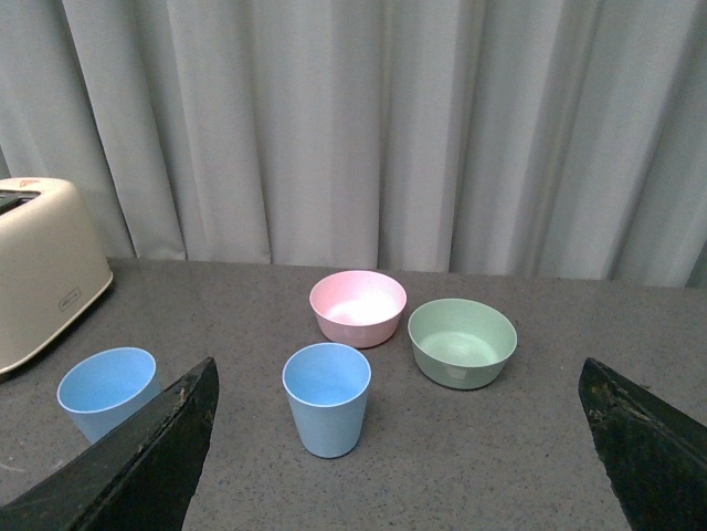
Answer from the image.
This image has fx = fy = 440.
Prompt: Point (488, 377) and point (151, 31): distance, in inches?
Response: 23.0 in

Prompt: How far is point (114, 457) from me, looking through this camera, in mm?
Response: 68 mm

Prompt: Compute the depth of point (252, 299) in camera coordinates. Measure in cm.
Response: 62.2 cm

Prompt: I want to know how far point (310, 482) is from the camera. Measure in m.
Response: 0.380 m

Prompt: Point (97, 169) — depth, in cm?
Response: 64.1 cm

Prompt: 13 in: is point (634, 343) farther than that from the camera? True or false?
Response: true

